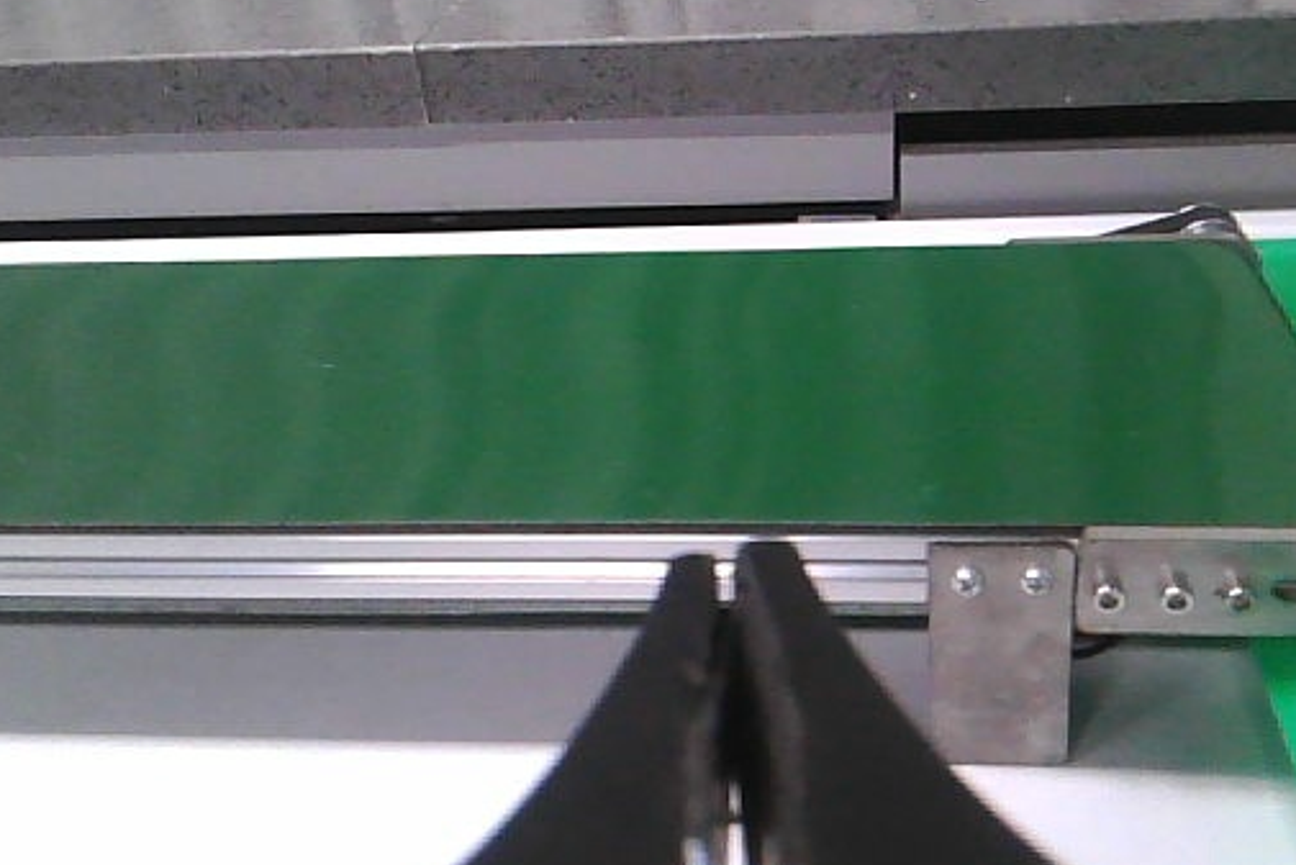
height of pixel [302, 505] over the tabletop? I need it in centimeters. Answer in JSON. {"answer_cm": 6.9}
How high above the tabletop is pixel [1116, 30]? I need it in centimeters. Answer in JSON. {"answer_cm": 6.0}
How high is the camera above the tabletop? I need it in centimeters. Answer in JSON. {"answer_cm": 28.3}
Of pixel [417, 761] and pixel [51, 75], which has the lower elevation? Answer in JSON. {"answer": "pixel [417, 761]"}
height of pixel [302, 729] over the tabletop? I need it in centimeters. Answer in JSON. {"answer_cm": 0.0}
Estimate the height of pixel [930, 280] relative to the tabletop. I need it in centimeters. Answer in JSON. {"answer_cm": 5.7}
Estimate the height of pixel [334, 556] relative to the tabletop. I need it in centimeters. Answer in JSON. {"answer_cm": 6.3}
